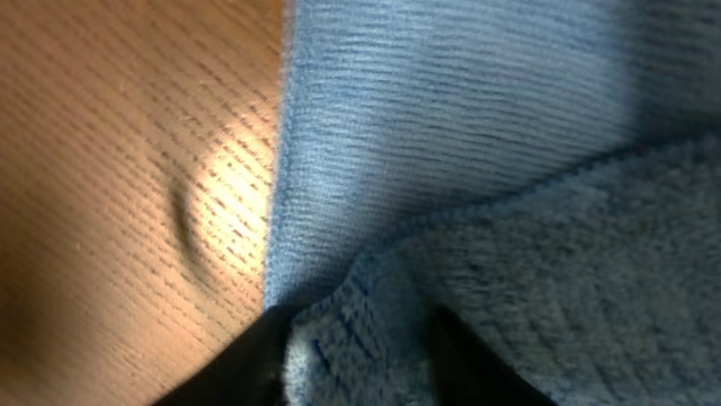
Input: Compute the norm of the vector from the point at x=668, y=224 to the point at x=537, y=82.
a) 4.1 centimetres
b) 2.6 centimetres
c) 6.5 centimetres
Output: a)
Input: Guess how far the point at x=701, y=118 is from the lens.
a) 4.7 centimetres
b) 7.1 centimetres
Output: b)
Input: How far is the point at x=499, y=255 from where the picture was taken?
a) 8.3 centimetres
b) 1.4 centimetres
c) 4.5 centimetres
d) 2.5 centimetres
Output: a)
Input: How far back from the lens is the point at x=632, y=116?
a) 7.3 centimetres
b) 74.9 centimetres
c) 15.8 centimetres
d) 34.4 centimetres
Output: a)
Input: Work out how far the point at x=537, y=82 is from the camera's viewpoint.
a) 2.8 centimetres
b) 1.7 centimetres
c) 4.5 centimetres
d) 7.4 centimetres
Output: d)
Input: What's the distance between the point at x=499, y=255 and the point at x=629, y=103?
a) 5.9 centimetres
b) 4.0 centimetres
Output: b)
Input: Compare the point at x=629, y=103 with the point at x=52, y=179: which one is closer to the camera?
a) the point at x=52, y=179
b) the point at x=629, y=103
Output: b)
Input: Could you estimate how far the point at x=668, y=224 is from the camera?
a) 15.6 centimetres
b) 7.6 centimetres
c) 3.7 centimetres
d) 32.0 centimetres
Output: b)
